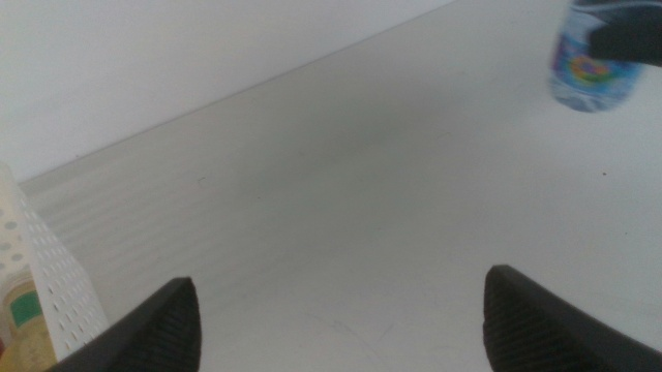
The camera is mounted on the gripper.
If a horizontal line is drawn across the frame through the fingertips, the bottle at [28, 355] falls below it.
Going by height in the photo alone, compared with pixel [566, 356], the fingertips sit higher.
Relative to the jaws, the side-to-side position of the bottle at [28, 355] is 22 cm to the left.
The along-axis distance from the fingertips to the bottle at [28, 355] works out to 17 cm.
